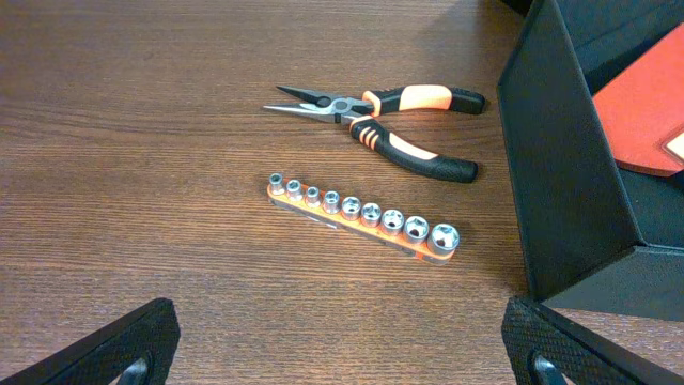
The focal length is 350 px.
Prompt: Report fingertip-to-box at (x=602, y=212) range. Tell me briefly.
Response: Around 11.9 centimetres to the box at (x=602, y=212).

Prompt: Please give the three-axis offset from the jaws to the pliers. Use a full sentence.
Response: The fingertips need to go 1.0 centimetres left, 1.5 centimetres up and 19.3 centimetres forward.

